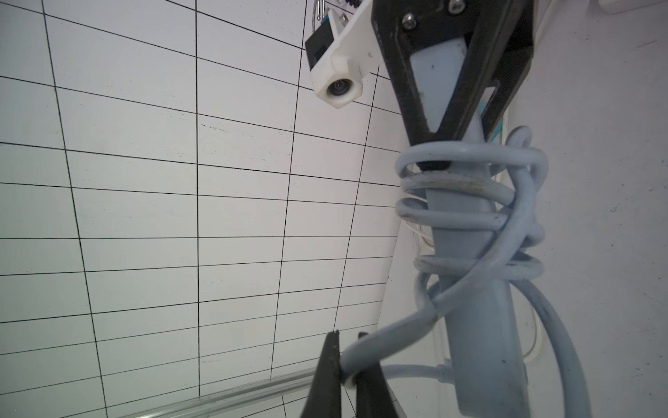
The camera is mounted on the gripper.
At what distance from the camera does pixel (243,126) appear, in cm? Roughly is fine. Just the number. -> 41
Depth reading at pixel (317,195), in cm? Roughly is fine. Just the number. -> 51
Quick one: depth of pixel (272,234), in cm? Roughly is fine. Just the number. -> 49
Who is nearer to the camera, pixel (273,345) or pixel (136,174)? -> pixel (136,174)
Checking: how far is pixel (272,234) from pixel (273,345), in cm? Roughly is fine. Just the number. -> 27
